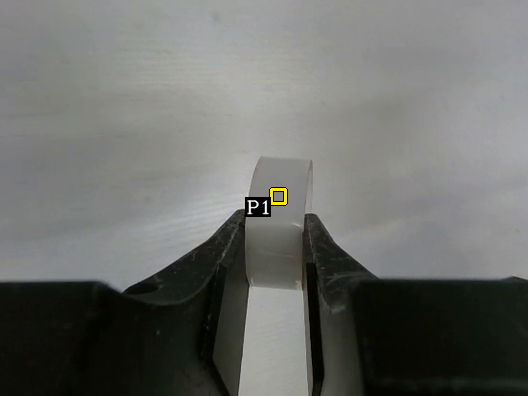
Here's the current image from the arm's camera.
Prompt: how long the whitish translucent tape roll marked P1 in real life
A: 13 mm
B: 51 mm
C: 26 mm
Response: B: 51 mm

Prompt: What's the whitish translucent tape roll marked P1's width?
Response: 20 mm

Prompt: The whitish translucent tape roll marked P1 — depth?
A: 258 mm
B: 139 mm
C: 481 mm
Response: B: 139 mm

